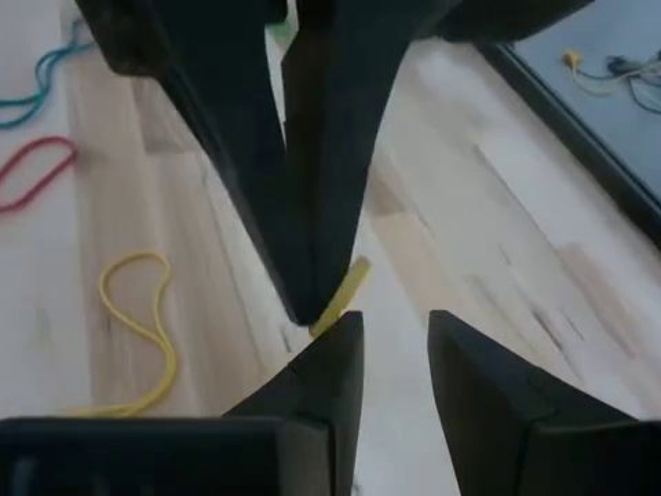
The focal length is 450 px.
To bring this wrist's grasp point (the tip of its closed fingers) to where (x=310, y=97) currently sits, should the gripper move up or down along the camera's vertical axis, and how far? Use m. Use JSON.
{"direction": "up", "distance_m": 0.051}

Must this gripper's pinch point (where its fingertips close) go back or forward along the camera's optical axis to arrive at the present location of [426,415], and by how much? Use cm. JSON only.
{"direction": "forward", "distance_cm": 12.5}

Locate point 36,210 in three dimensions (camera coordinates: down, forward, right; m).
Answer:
(-0.022, 0.267, -0.170)

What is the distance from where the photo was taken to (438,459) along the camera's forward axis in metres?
0.220

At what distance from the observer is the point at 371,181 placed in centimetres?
33.3

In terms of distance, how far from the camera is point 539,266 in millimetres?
311

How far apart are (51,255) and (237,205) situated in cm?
20.6

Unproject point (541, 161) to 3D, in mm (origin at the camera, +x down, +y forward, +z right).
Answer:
(-76, 387, 187)

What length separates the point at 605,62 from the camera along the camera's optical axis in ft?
8.509

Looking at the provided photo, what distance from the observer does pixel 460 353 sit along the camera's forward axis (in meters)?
0.081

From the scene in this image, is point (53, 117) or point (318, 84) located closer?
point (318, 84)

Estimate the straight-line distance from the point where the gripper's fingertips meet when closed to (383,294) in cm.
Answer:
16.7

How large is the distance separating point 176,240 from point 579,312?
26.4cm

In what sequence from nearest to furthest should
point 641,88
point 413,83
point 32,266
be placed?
point 32,266, point 413,83, point 641,88

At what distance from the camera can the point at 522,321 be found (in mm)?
280

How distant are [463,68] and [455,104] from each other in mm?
72

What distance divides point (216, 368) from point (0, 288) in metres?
0.118

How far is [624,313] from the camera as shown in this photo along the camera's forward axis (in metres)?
0.299

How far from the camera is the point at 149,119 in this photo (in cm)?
33.0

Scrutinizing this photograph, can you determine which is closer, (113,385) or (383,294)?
(113,385)

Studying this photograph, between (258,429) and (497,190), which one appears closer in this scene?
(258,429)

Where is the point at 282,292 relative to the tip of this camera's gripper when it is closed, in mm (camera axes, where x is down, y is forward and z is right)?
(-9, -10, -26)

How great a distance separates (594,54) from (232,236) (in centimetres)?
310.3

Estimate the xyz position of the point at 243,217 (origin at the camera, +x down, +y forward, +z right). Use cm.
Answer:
(-0.6, 9.5, -1.8)

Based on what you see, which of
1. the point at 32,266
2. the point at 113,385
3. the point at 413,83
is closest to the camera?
the point at 113,385

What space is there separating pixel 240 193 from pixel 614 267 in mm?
330

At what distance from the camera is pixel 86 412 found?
0.207 meters
